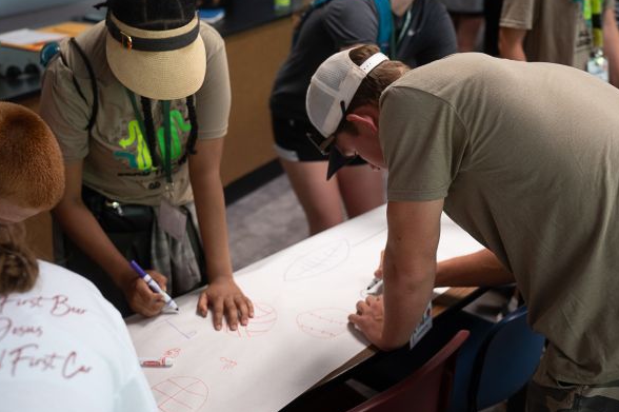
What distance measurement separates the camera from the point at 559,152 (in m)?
1.11

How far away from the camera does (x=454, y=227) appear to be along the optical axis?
1964 mm

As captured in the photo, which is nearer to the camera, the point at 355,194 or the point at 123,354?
the point at 123,354

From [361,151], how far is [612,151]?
451 mm

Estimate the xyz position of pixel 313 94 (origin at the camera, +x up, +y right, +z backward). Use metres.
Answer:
(0.22, 0.01, -1.37)

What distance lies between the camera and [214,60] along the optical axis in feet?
5.18

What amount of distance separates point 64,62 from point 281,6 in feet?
7.74

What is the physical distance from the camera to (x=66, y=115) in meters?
1.48

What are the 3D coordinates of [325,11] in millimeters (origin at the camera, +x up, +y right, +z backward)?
(577, 48, -2064)

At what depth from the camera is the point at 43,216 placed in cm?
253

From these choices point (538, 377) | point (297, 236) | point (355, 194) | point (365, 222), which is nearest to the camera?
point (538, 377)

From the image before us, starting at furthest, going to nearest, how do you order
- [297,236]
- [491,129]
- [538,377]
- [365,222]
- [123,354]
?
1. [297,236]
2. [365,222]
3. [538,377]
4. [491,129]
5. [123,354]

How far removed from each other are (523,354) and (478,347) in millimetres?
116

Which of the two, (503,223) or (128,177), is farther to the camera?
(128,177)

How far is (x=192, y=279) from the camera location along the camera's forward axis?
1.81 meters

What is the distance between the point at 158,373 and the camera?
4.54 feet

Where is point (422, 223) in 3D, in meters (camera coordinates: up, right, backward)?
(-0.03, 0.19, -1.21)

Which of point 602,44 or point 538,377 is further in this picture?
point 602,44

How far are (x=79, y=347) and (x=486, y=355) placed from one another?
107 centimetres

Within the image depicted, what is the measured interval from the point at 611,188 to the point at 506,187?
0.51 ft

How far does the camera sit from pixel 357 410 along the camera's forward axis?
118 centimetres

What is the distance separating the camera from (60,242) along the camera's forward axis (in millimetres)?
1774

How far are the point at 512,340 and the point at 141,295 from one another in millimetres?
848
